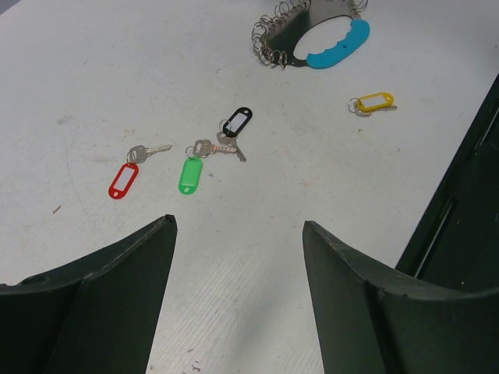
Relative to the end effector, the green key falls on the left.
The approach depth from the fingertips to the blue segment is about 367 mm.
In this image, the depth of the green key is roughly 365 mm.
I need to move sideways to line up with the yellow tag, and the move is 159 mm right.
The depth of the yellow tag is 388 mm.
